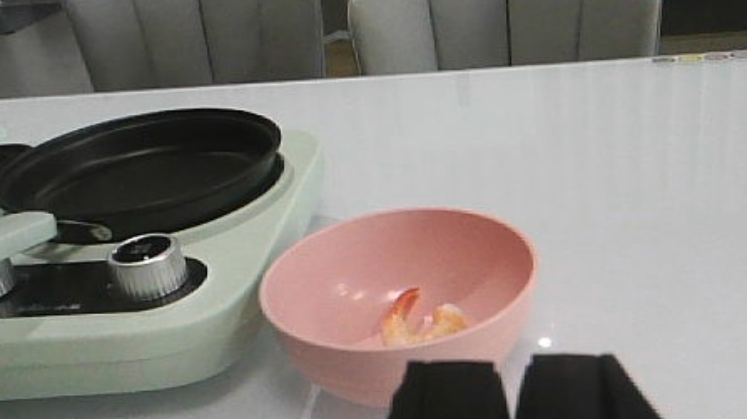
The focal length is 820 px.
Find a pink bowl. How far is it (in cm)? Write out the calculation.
Position in the image: (328, 291)
Opposite edges: (281, 345), (532, 249)
Span in pixels = sqrt((532 - 281)^2 + (345 - 249)^2) = 269 px
Real span ≈ 12.8 cm
Distance = focal length * real span / span in pixels = 820 * 12.8 / 269 = 39.0 cm
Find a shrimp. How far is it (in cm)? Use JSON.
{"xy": [395, 326], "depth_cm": 43.1}
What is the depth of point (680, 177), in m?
0.61
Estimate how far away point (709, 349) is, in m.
0.42
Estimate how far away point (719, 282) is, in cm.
47.8
